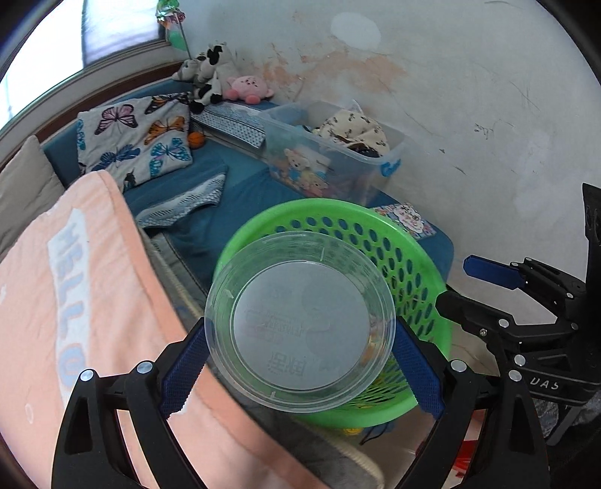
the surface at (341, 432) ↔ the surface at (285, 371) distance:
11.8 cm.
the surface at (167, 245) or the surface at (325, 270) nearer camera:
The surface at (325, 270).
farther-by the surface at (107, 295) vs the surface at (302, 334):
7.4 cm.
